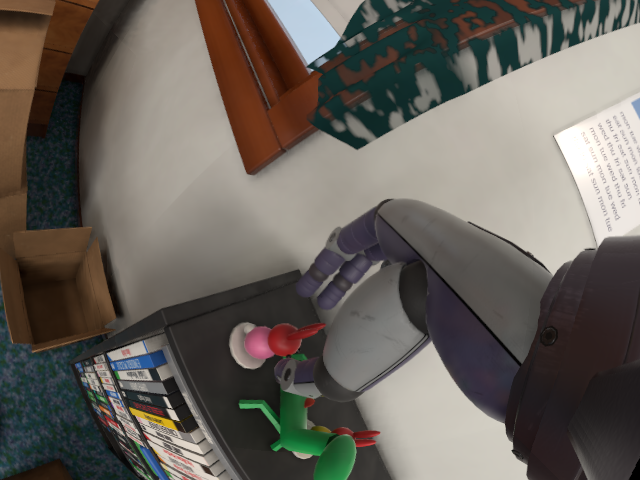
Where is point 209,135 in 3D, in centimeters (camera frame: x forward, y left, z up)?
(41.6, 18.9, 17.9)

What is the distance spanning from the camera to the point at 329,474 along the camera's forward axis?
101 millimetres

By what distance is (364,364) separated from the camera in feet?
0.278

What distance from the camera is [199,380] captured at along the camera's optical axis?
0.544 ft

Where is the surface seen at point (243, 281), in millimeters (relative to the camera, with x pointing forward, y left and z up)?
(397, 116, -63)

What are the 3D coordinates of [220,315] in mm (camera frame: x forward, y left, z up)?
(209, 82, -63)

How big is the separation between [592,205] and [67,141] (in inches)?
71.56

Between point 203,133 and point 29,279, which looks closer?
point 203,133

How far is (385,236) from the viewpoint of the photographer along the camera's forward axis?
110 millimetres

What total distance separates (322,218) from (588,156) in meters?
0.322

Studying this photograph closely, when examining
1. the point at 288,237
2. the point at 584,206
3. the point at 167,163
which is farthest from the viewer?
the point at 167,163

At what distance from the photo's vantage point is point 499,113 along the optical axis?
8.71 inches

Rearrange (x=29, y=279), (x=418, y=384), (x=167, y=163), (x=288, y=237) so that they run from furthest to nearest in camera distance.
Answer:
(x=29, y=279)
(x=167, y=163)
(x=288, y=237)
(x=418, y=384)

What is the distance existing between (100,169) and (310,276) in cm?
97.1

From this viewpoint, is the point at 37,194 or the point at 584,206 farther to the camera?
the point at 37,194

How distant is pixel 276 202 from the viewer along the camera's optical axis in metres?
0.358

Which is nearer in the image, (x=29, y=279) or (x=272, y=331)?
(x=272, y=331)

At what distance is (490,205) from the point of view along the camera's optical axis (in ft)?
0.779

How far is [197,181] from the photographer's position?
17.14 inches

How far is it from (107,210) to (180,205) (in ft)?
1.536

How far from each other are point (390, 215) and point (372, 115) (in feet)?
0.503

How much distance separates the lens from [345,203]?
31.2 cm

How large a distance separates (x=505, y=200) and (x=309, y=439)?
0.271 metres
